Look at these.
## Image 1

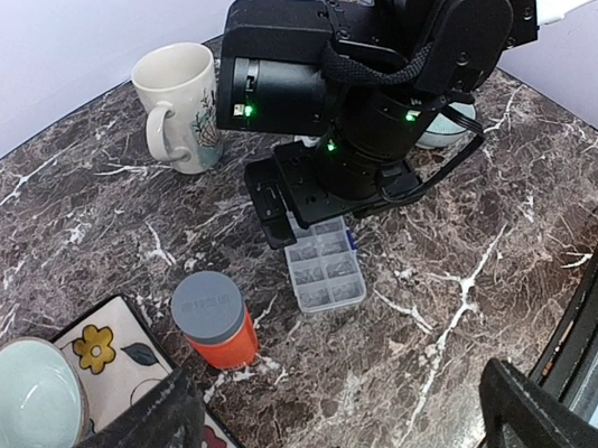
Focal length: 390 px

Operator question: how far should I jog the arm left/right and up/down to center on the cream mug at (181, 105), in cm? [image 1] left 16.0 cm, up 1.2 cm
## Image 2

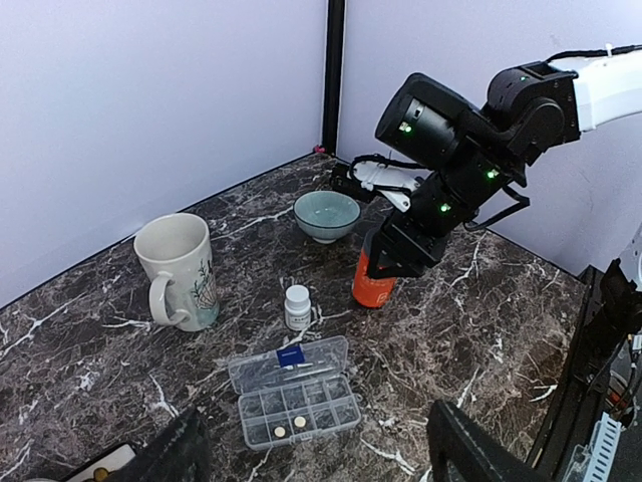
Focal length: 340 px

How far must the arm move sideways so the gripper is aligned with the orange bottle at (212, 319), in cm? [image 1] left 8.5 cm
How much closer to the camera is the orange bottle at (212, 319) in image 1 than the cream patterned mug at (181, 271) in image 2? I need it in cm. 12.1 cm
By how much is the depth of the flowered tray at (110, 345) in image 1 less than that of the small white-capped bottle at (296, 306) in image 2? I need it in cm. 11.6 cm
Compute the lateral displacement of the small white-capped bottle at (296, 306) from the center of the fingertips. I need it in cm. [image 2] left 2.5 cm
